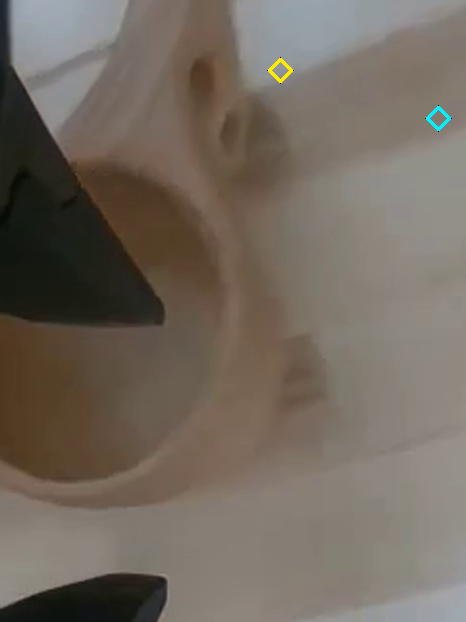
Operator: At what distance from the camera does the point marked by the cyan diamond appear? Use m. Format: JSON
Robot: {"estimate_m": 0.209}
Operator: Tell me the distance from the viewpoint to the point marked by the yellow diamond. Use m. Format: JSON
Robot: {"estimate_m": 0.229}
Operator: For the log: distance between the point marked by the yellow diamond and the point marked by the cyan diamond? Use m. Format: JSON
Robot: {"estimate_m": 0.058}
